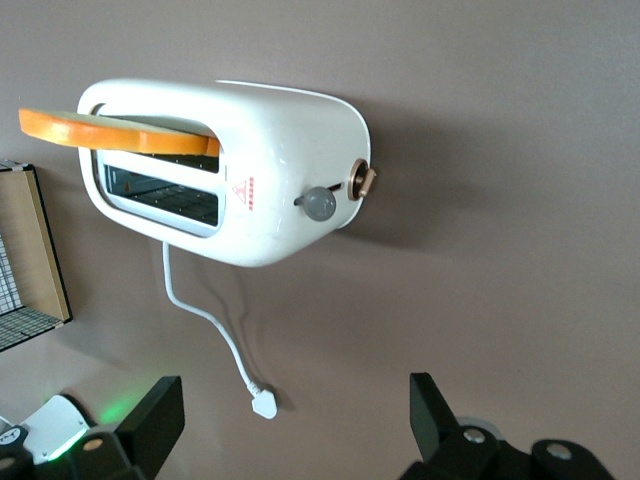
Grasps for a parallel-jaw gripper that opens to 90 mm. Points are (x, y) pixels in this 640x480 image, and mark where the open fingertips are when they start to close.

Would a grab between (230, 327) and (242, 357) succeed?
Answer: No

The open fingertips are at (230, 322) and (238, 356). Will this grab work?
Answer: No

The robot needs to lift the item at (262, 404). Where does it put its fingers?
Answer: [[220, 337], [249, 342]]

